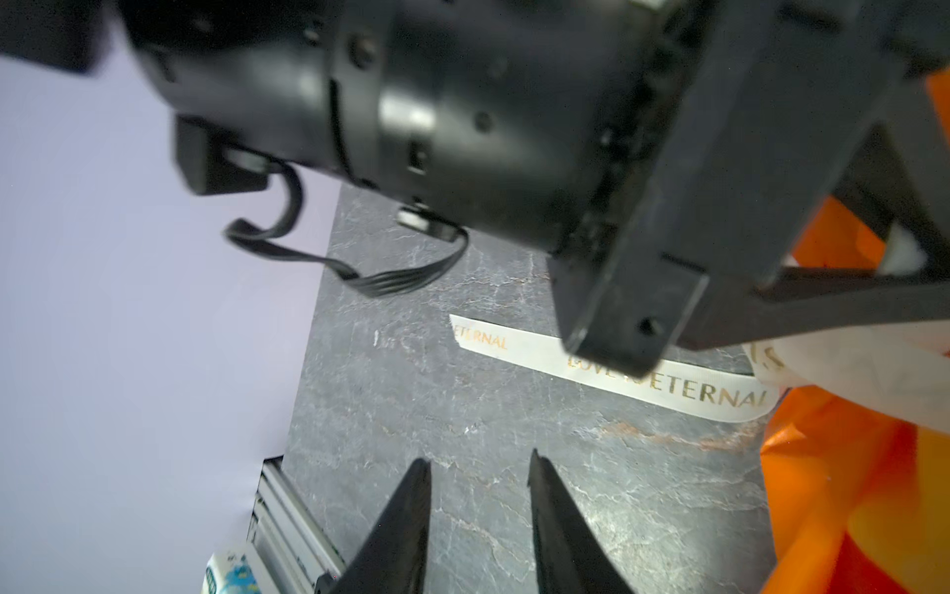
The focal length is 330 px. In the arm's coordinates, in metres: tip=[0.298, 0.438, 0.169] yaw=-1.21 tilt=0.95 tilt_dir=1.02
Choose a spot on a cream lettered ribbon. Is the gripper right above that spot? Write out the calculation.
Cream lettered ribbon: pixel (704, 392)
Spot straight below the gripper: (634, 417)
Offset right in the image ≈ 0.039 m
Offset up in the image ≈ 0.015 m
Image right, in the arm's axes = (cos(yaw), sin(yaw)) = (cos(-1.21), sin(-1.21)) = (0.353, -0.936)
Image up, in the arm's axes = (-sin(yaw), cos(yaw)) = (0.936, 0.353)
Move = offset right × image right + offset up × image up = 0.039 × (0.353, -0.936) + 0.015 × (0.936, 0.353) = (0.028, -0.031) m
Goal = tip + move = (0.298, 0.438) + (0.028, -0.031) = (0.326, 0.407) m
Distance to move = √(0.028² + (-0.031)²) = 0.042 m
Lined up (within 0.02 m)? 0.042 ≥ 0.02, so no
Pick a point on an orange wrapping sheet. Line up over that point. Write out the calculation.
Orange wrapping sheet: pixel (856, 469)
Spot straight below the gripper: (634, 417)
Offset right in the image ≈ 0.085 m
Offset up in the image ≈ -0.002 m
Image right, in the arm's axes = (cos(yaw), sin(yaw)) = (cos(-1.21), sin(-1.21)) = (0.353, -0.936)
Image up, in the arm's axes = (-sin(yaw), cos(yaw)) = (0.936, 0.353)
Move = offset right × image right + offset up × image up = 0.085 × (0.353, -0.936) + (-0.002) × (0.936, 0.353) = (0.028, -0.080) m
Goal = tip + move = (0.298, 0.438) + (0.028, -0.080) = (0.326, 0.358) m
Distance to move = √(0.028² + (-0.080)²) = 0.085 m
Lined up before moving (within 0.02 m)? 0.085 ≥ 0.02, so no
